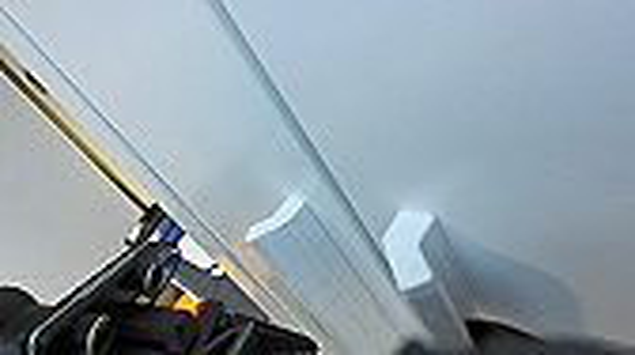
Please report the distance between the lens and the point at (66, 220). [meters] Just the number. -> 1.76
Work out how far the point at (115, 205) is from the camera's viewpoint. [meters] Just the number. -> 1.91
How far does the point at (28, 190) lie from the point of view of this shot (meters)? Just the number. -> 1.66
